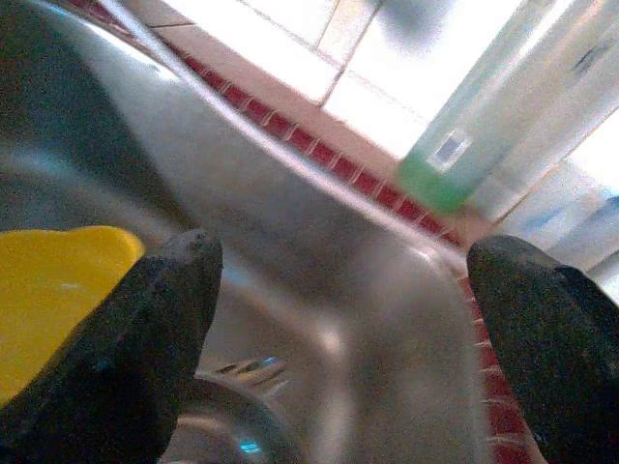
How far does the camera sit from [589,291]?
6.9 centimetres

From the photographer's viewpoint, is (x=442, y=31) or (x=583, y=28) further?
(x=442, y=31)

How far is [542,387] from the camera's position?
7.2 centimetres

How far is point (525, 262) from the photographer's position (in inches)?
3.11

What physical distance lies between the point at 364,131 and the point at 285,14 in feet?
0.363

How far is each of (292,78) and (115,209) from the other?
0.583ft

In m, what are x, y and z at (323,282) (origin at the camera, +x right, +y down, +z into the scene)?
(0.011, 0.042, 0.293)

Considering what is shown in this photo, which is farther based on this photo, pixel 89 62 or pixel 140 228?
pixel 140 228

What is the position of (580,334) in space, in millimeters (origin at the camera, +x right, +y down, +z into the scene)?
(44, 17, 63)

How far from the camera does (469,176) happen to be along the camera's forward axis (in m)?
0.266

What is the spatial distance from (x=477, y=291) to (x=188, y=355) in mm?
70

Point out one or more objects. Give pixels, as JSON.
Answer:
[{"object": "yellow cup", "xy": [47, 290]}]

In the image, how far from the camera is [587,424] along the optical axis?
0.062 meters

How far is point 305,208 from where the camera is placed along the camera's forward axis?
0.872 feet

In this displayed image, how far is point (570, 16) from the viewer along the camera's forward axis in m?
0.214

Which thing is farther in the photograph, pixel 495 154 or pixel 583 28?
pixel 495 154

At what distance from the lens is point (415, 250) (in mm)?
256

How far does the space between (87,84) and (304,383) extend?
0.267 m
